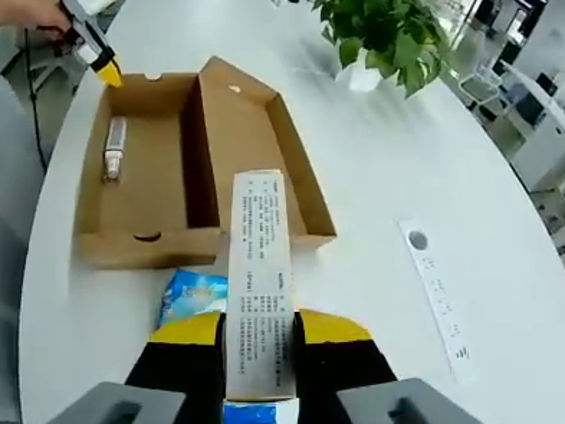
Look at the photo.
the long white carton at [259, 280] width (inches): 1
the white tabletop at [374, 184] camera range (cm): 52
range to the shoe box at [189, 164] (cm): 46
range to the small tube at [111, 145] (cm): 41
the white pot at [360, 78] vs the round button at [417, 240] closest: round button
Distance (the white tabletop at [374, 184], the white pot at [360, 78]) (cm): 32
